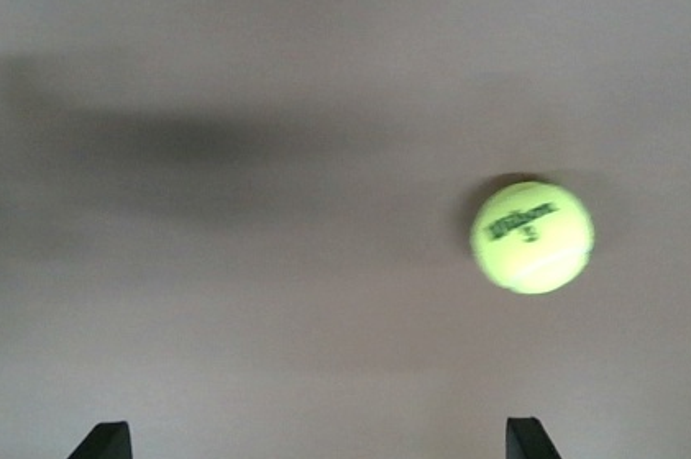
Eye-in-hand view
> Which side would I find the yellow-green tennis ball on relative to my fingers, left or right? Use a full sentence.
To center on the yellow-green tennis ball, the arm must translate right.
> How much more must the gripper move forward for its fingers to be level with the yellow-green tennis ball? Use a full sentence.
Depth-wise, along the approach, the yellow-green tennis ball lies in front of the fingers by 19.9 cm.
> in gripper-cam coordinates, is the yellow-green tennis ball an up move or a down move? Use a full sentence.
In this camera frame, the fingers aim at the yellow-green tennis ball once they move up.
